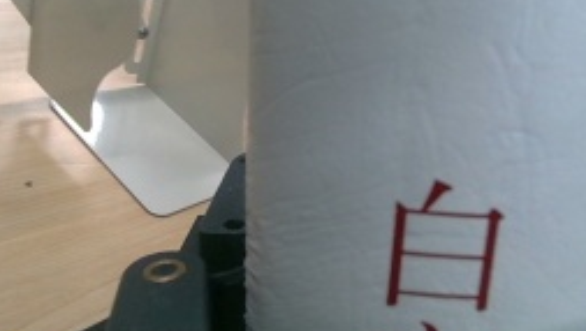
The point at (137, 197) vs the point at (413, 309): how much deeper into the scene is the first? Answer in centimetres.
27.0 cm.
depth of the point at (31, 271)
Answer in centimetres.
26.4 cm.
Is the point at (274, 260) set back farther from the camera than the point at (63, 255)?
No.
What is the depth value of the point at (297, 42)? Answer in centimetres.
5.6 cm.
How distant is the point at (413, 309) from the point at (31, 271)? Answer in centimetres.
25.5 cm.
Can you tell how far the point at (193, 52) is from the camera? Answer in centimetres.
37.9 cm.
